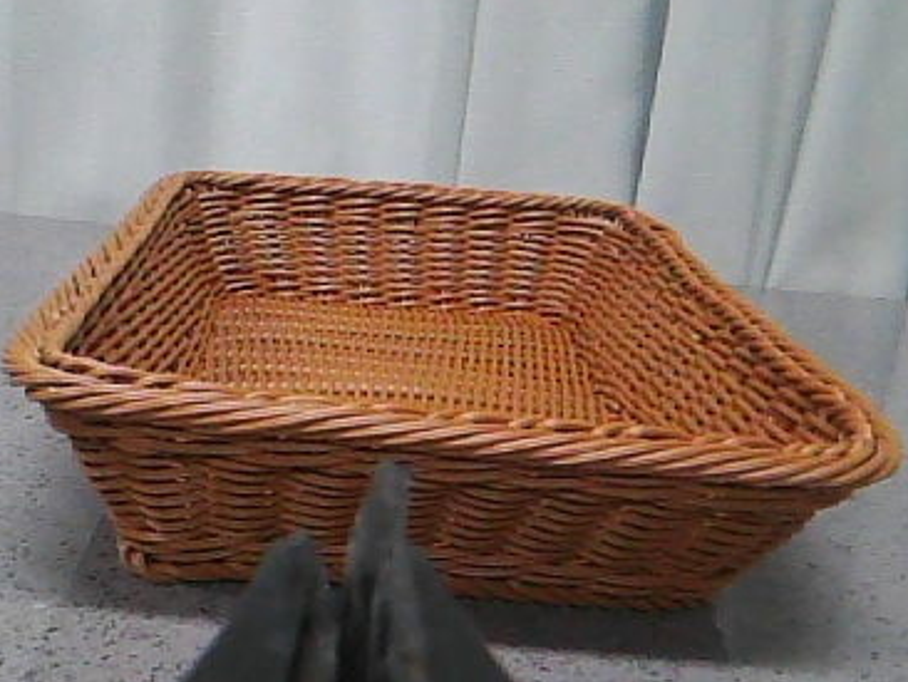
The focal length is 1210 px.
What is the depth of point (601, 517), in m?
0.32
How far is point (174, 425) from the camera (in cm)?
30.1
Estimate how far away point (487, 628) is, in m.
0.34
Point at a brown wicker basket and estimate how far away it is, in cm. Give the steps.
Location: (616, 435)
Endpoints: (8, 365), (880, 415)
Size in pixels = √((880 − 8)² + (415 − 365)²) = 873 px
True size ≈ 23.7 cm
Distance = focal length × true size / size in pixels = 1210 × 23.7 / 873 = 32.8 cm
